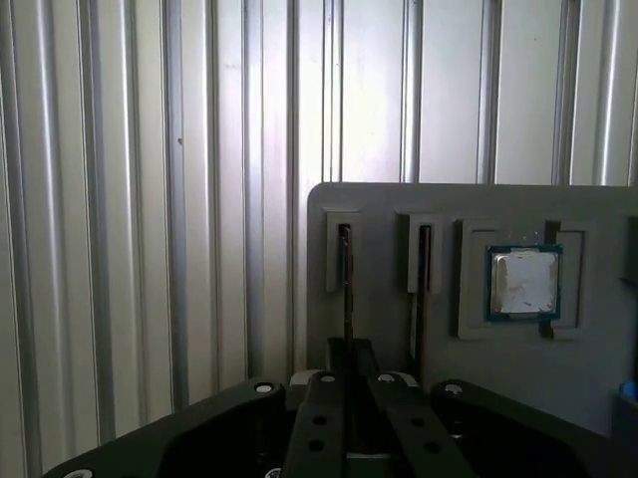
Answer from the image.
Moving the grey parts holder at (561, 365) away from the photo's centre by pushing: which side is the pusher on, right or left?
left
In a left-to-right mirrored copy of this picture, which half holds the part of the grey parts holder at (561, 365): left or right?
left
